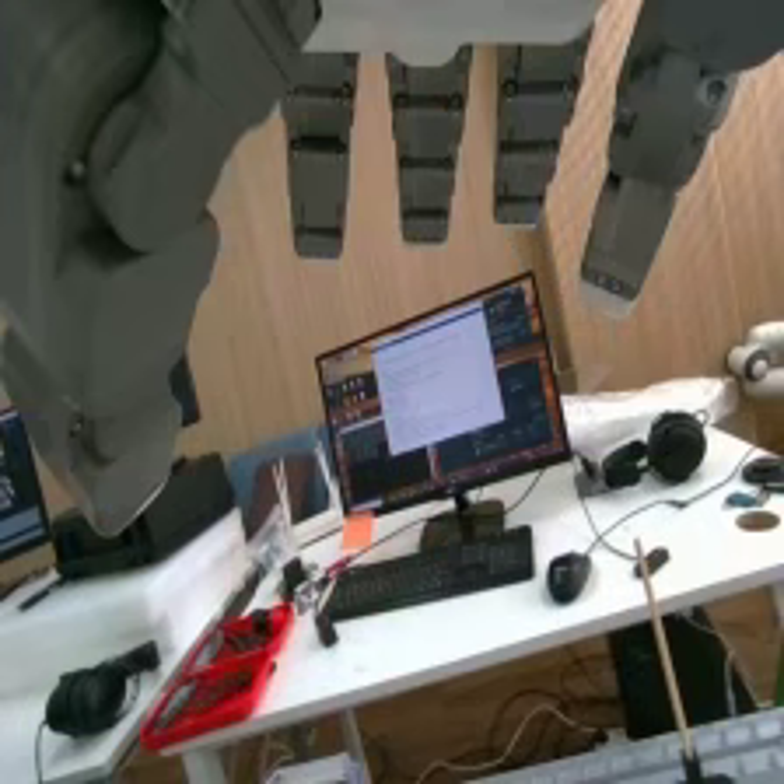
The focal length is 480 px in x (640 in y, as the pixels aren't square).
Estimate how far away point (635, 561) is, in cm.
79.8
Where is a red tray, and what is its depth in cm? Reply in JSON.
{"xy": [229, 670], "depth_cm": 88.9}
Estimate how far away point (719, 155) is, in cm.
229.6
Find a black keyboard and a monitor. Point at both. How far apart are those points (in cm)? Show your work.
Black keyboard: at (456, 568), depth ≈ 94.5 cm
Monitor: at (456, 397), depth ≈ 108.6 cm
Difference across the image ≈ 25.4 cm
Depth difference = 108.6 − 94.5 = 14.1 cm
Straight-line distance = √(difference across the image² + depth difference²) = √(25.4² + 14.1²) = 29.1 cm
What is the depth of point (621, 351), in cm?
238.1
